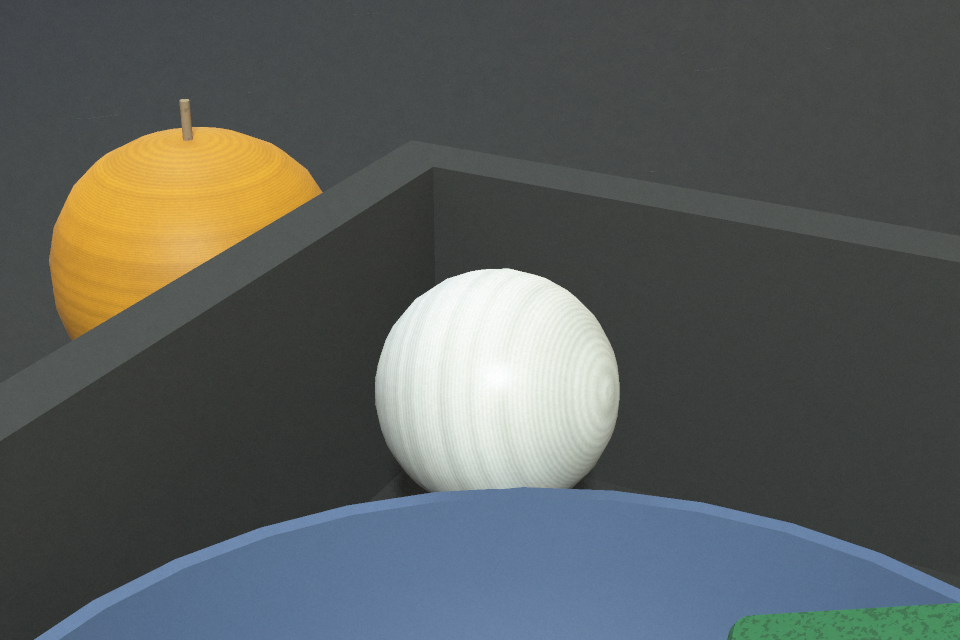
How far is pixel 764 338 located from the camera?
1.070ft

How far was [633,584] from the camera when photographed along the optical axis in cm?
25.0

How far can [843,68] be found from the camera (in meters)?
0.675

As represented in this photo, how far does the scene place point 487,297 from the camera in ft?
0.828

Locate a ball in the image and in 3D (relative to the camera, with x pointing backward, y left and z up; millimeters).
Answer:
(497, 385), at (-245, -3, -11)

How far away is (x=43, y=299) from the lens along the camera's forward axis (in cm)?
46.1

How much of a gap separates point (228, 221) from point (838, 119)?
0.327 metres

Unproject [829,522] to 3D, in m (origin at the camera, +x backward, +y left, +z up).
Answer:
(-0.337, -0.078, -0.045)

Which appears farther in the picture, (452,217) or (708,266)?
(452,217)

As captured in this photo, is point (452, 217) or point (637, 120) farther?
point (637, 120)

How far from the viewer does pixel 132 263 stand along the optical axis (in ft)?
1.185

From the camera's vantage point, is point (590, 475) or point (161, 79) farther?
point (161, 79)

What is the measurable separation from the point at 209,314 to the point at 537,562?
79mm

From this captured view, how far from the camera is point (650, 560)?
249mm

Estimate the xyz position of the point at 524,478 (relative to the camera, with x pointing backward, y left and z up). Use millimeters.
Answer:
(-250, -7, -26)

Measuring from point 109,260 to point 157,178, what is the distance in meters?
0.023

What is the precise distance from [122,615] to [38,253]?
290mm

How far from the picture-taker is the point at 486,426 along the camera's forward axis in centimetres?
24.6
